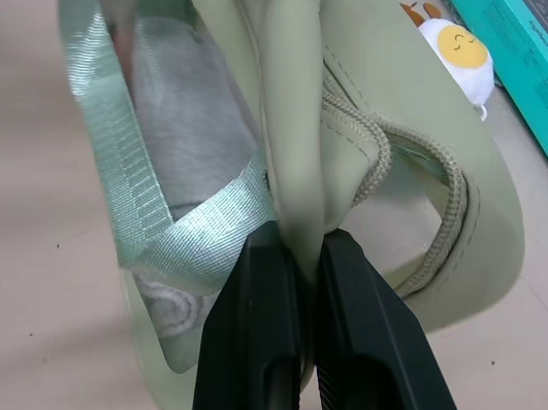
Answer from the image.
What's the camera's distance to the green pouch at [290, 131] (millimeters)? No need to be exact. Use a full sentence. The distance between the lens and the green pouch at [290, 131] is 77 millimetres.
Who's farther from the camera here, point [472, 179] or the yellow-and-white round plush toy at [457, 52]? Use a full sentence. When point [472, 179] and the yellow-and-white round plush toy at [457, 52] are compared by camera distance, the farther is the yellow-and-white round plush toy at [457, 52].
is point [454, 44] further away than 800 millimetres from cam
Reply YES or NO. NO.
